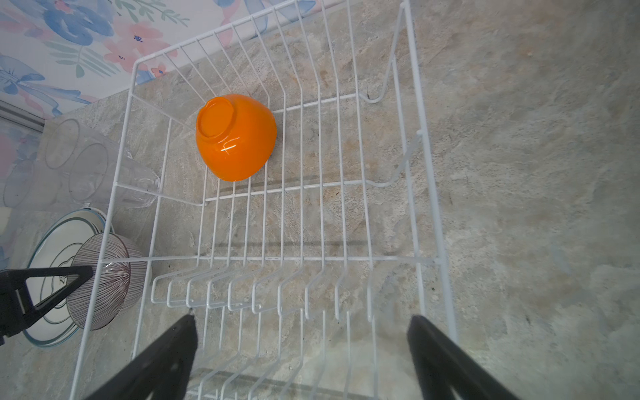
(1) What lateral direction should the gripper take to retreat from the small pale ribbed bowl at (x=112, y=302)?
Solution: right
(2) Assuming the fingertips can cover 10 centimeters in a straight line, is the orange bowl at (x=236, y=122) close enough for them to reach? (yes/no)
Solution: no
(3) Would the fingertips end up beyond the small pale ribbed bowl at (x=112, y=302) if the gripper moved forward exactly 30 centimeters? (yes/no)
Solution: yes
(4) Determine whether the small pale ribbed bowl at (x=112, y=302) is down or up from the orange bowl at (x=236, y=122) in the image.
Solution: down
